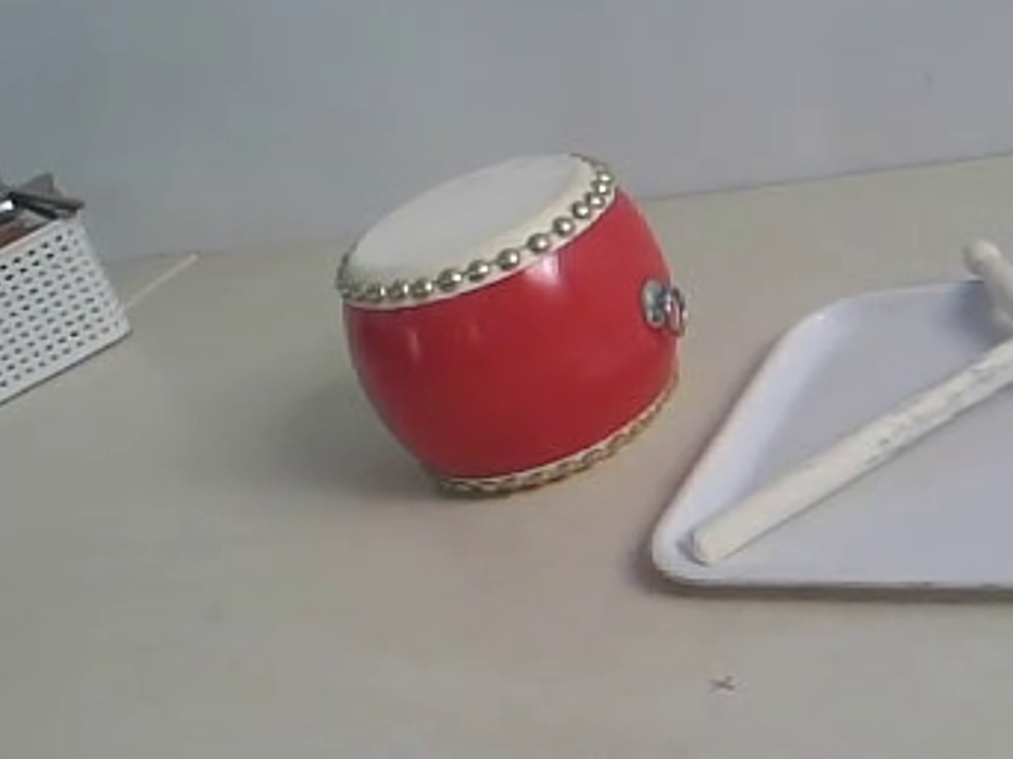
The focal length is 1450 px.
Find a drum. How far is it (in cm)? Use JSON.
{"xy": [515, 299], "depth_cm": 56.5}
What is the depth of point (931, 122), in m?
0.739
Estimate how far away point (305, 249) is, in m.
1.062
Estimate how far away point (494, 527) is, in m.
0.602
